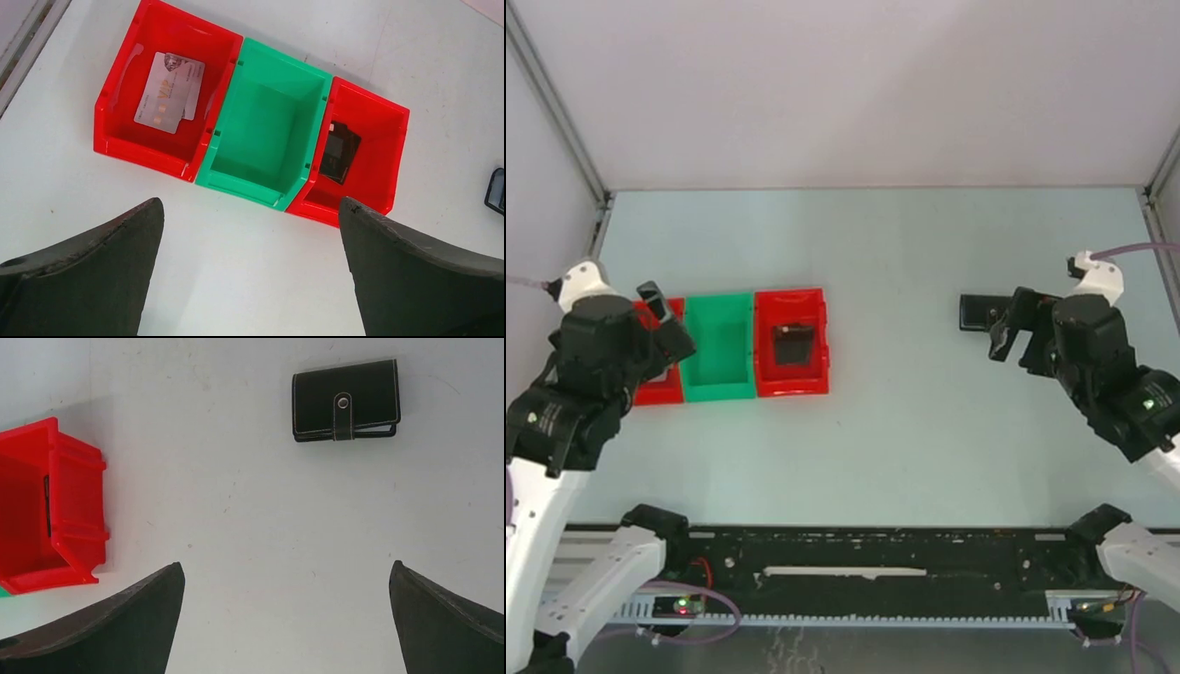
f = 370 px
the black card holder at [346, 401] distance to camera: 35 cm
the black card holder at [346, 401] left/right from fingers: right: 6 cm
